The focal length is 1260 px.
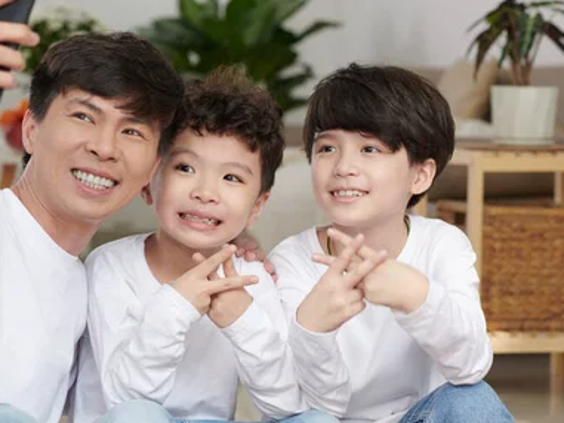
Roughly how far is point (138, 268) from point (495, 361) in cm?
241

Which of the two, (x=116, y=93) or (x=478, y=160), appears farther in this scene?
(x=478, y=160)

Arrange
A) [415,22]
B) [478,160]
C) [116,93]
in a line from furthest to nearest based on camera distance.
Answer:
[415,22]
[478,160]
[116,93]

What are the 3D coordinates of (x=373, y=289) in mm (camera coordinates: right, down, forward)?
(105, 89, 1452)

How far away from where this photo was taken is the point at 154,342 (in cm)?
143

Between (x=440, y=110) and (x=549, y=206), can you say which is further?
(x=549, y=206)

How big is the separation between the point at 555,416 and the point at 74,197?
193cm

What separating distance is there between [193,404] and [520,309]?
1.91 m

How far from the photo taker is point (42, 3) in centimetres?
754

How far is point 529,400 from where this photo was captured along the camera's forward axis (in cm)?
325

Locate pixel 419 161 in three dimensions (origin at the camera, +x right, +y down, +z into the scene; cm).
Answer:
(19, -7, 175)

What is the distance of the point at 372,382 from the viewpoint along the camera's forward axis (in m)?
1.68

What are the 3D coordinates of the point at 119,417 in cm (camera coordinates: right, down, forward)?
(-18, 23, 139)

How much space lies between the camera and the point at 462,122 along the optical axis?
4.45m

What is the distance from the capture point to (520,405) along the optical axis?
317 centimetres

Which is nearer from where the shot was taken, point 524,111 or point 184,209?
point 184,209

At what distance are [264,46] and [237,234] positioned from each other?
210 inches

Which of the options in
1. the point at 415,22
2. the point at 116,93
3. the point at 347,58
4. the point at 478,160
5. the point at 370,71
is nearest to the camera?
the point at 116,93

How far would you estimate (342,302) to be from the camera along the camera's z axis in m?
1.45

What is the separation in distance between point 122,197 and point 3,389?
258 mm

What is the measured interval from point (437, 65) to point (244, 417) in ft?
12.9

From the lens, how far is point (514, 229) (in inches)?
134

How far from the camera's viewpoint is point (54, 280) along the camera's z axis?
4.69 feet
